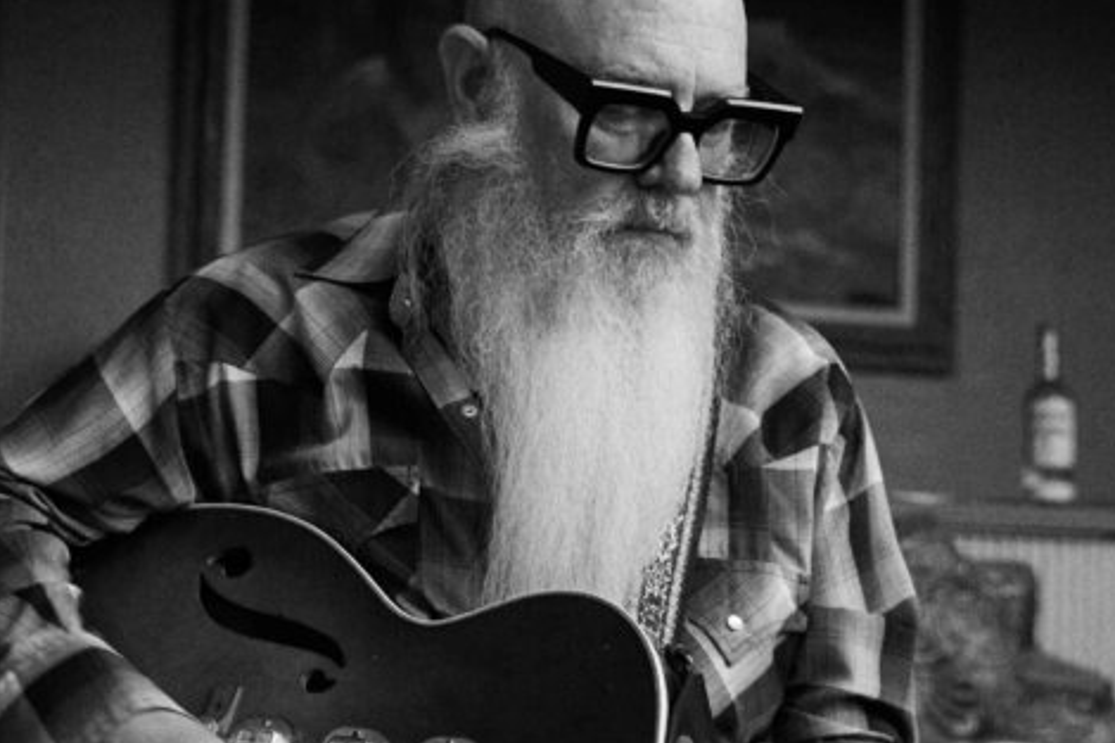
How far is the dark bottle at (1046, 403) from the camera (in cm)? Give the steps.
Opposite edges: (1049, 324), (1049, 503)
True span ≈ 36.4 cm
Span in pixels = 503 - 324 = 179 px
Focal length ≈ 2220 px
Depth = focal length · true span / span in pixels = 2220 · 36.4 / 179 = 451.4 cm
